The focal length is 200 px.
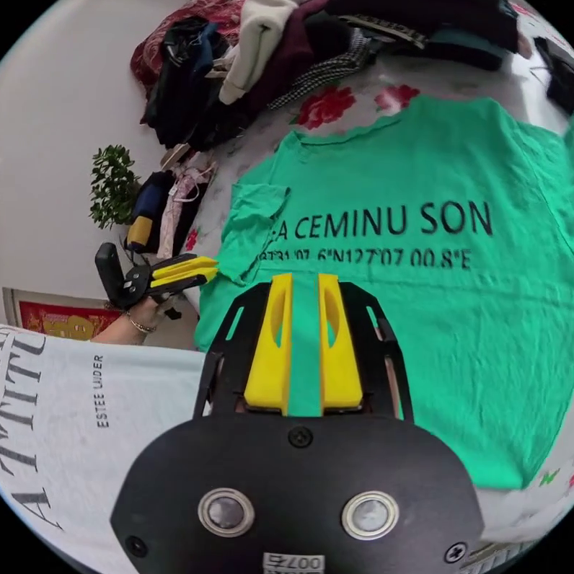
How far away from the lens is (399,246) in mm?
205

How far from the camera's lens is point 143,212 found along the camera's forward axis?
0.494 m

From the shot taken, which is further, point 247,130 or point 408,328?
point 247,130

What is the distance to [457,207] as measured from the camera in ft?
0.527

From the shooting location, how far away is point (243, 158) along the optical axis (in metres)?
0.461

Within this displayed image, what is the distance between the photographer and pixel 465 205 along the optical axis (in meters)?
0.154

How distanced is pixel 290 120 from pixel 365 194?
0.982 ft

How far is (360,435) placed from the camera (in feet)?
0.142

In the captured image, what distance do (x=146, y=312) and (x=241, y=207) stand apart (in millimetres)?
275

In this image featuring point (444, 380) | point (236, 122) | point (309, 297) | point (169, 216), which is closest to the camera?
point (444, 380)

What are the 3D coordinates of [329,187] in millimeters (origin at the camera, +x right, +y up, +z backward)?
(63, 148, -274)

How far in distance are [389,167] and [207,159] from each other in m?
0.670

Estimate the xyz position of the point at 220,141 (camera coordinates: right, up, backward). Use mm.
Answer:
(-226, 480, -550)

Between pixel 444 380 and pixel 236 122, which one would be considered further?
pixel 236 122

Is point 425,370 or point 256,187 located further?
point 256,187

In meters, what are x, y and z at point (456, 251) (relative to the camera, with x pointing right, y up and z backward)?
(0.175, 0.036, -0.162)

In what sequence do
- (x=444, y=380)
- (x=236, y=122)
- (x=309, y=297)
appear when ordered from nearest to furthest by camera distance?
(x=444, y=380) → (x=309, y=297) → (x=236, y=122)

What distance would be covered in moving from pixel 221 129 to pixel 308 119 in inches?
12.71

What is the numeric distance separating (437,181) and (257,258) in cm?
29.7

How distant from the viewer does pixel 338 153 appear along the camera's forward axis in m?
0.270

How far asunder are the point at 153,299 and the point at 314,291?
256mm

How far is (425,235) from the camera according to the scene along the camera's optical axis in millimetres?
186

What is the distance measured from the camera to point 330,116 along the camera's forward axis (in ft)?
0.970
